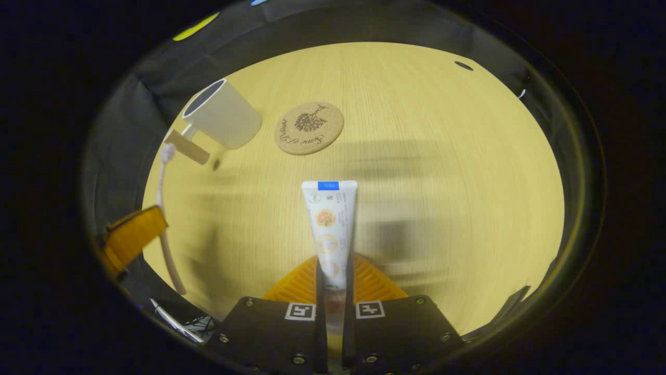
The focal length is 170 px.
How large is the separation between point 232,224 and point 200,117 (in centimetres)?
14.8

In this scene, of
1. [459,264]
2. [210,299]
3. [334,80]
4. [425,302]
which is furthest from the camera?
[334,80]

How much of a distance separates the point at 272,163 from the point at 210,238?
0.453 feet

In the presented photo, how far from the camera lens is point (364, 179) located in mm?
156

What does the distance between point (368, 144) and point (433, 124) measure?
9.0 centimetres

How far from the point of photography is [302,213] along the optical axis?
16.2cm

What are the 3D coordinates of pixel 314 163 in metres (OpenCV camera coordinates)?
(-0.014, -0.047, 0.172)

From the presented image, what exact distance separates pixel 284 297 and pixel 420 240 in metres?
0.120

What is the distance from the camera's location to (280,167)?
180 mm

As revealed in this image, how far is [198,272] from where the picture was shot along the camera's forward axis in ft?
0.582

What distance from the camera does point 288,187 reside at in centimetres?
17.2

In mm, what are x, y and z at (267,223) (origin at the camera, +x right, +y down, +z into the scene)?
(-62, 22, 168)

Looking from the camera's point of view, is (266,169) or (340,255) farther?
(266,169)

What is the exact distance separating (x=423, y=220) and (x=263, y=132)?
0.733 ft

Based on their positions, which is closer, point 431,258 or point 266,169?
point 431,258

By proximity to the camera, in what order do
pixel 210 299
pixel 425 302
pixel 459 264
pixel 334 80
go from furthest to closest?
pixel 334 80
pixel 210 299
pixel 459 264
pixel 425 302

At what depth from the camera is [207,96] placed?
146 mm

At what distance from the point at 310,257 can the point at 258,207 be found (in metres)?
0.084

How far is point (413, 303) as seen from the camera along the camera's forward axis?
0.067m

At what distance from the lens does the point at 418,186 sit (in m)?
0.143

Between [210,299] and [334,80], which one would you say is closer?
[210,299]

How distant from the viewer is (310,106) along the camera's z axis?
0.191 meters

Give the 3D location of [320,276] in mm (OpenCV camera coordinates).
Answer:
(-5, 62, 120)
